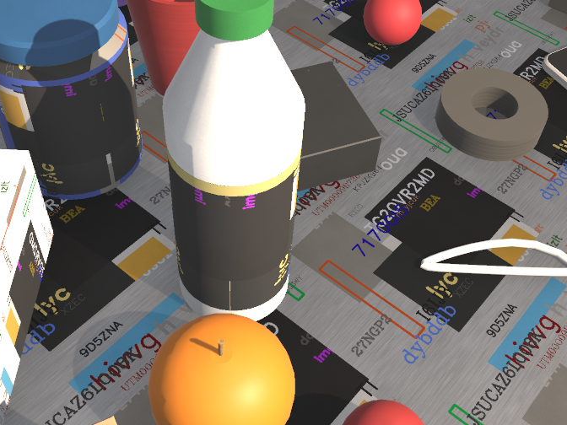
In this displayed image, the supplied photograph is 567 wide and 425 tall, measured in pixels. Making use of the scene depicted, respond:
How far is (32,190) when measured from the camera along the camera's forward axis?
40.1cm

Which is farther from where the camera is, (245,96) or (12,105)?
(12,105)

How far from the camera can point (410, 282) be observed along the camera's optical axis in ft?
1.435

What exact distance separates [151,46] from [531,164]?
10.22 inches

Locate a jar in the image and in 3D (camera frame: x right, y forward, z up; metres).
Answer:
(62, 89), at (-0.114, 0.390, 0.063)

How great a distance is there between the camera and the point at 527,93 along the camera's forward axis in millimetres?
518

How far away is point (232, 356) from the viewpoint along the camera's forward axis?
33.2 cm

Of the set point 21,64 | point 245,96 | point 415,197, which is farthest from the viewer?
point 415,197

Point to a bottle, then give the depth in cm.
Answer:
(234,161), 31.3 cm

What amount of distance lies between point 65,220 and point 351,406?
0.200 m

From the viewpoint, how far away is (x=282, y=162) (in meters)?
0.326

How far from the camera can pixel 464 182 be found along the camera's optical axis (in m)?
0.489

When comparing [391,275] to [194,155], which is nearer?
[194,155]

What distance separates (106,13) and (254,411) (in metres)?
0.212

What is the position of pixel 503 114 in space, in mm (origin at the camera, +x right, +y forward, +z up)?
(153, 531, 69)

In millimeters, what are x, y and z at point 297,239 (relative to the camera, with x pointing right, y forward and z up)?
(8, 453, -16)

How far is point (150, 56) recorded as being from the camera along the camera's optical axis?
0.496 meters

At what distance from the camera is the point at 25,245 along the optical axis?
0.394 metres

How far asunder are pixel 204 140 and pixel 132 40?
28.2cm
